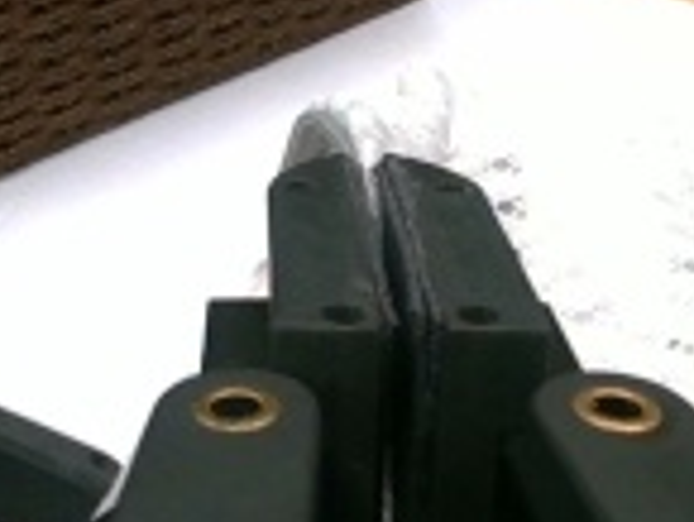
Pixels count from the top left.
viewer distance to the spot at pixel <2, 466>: 196 millimetres
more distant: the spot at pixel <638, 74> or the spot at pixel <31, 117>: the spot at pixel <638, 74>
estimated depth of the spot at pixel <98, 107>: 401 millimetres
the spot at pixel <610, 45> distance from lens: 473 millimetres
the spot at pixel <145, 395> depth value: 293 millimetres
